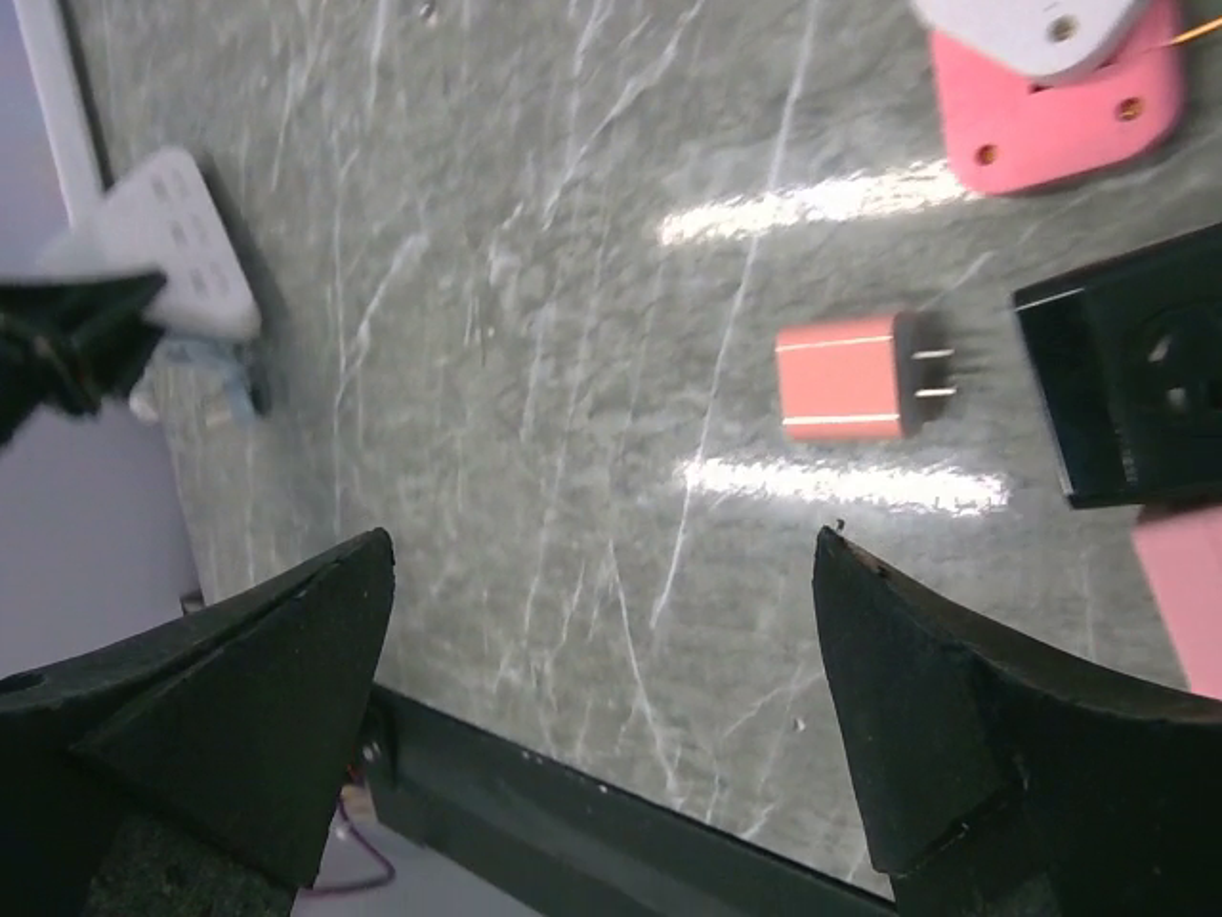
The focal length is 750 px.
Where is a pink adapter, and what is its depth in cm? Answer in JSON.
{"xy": [841, 375], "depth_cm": 25.1}
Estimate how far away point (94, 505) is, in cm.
73.7
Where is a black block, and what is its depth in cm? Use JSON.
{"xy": [1127, 383], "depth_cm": 17.4}
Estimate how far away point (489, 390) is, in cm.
40.9
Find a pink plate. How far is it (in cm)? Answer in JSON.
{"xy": [1051, 125], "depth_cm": 20.8}
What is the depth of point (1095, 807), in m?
0.057
